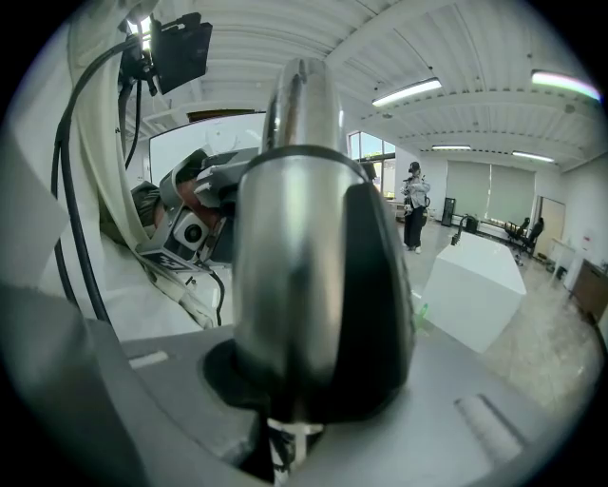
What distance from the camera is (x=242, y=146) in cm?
99.3
